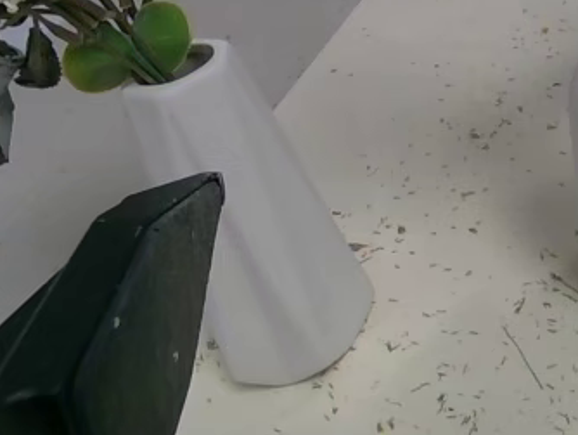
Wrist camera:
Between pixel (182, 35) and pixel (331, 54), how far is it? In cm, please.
29.2 cm
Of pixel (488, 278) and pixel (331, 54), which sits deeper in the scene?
Pixel (331, 54)
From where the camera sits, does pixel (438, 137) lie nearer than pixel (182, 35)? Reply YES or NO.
NO
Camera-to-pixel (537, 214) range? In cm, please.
30.6 cm
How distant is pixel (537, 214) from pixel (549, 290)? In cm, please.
4.8 cm
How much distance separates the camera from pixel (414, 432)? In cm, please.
24.7 cm
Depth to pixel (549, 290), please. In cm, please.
27.1 cm
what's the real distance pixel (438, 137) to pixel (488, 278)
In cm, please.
11.7 cm
